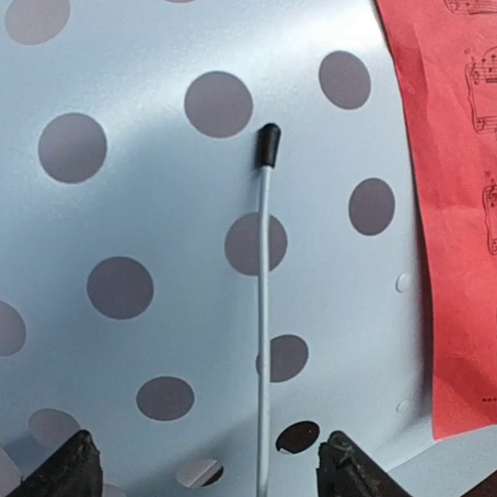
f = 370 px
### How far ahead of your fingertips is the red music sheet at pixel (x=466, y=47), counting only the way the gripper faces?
Approx. 6.2 centimeters

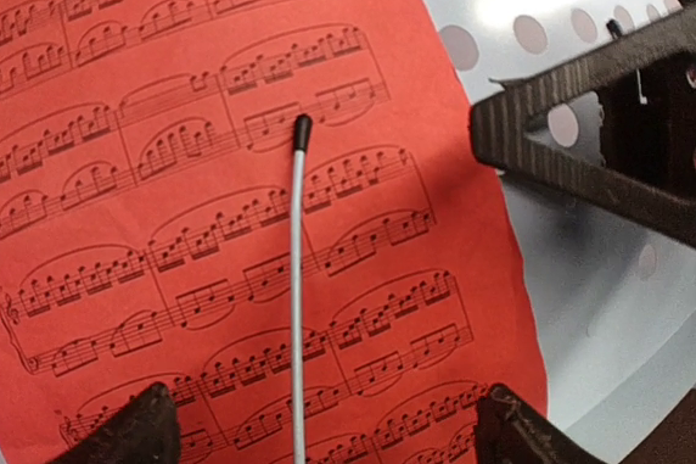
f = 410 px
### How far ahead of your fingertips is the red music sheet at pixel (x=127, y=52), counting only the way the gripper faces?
Approx. 6.7 centimeters

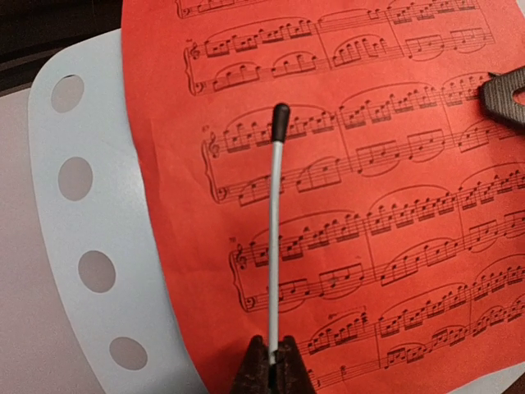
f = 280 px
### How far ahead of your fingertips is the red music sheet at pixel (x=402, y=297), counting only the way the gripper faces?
Approx. 2.4 centimeters

